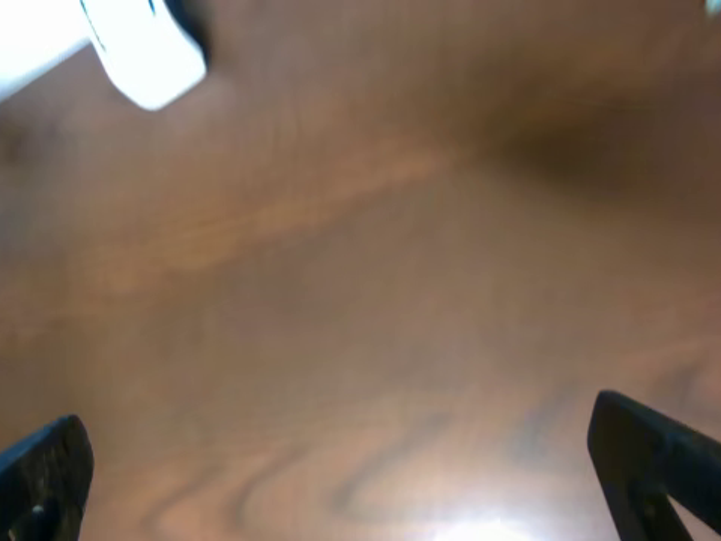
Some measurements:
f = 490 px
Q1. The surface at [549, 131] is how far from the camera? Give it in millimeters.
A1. 362

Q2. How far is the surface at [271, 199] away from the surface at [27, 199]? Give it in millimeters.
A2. 360

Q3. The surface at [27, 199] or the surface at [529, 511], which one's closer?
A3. surface at [529, 511]

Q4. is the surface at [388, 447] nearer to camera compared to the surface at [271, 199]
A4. Yes.

